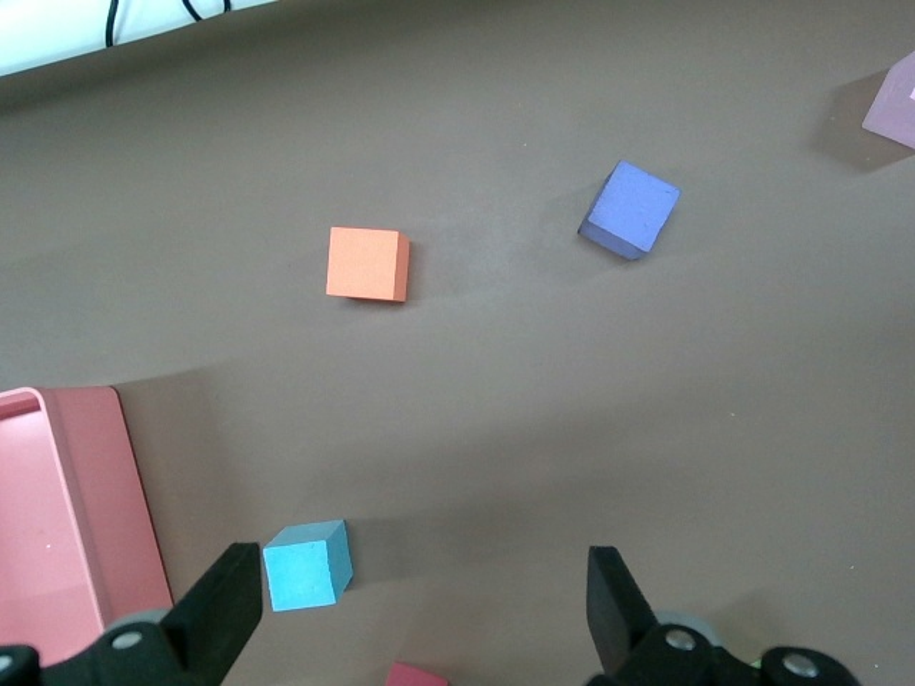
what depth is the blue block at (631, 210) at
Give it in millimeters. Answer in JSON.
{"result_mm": 467}

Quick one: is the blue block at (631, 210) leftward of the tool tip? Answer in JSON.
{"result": false}

